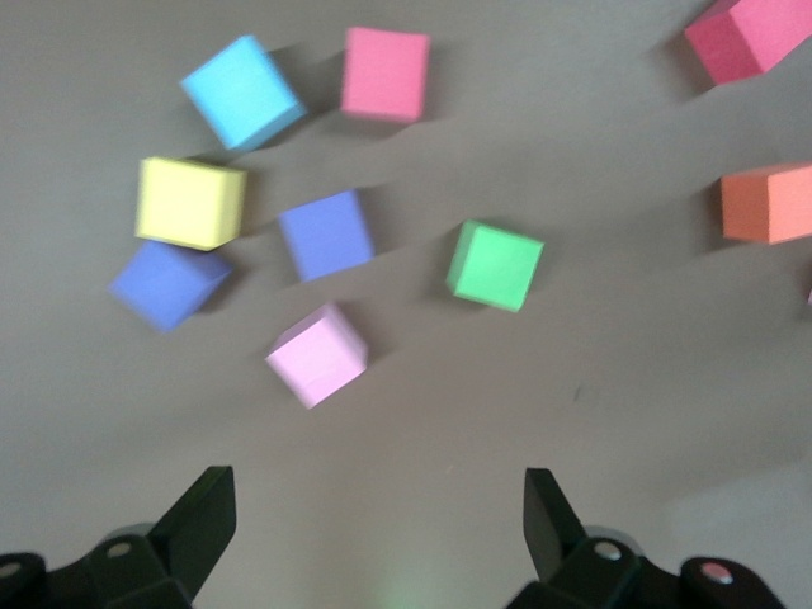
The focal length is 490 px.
the red-pink block at 385,62/the purple block at 320,354 farther from lens ... the purple block
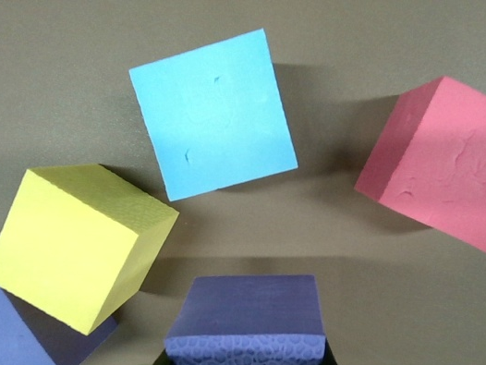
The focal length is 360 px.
the yellow block at 83,235/the purple block at 246,337 farther from lens ... the yellow block
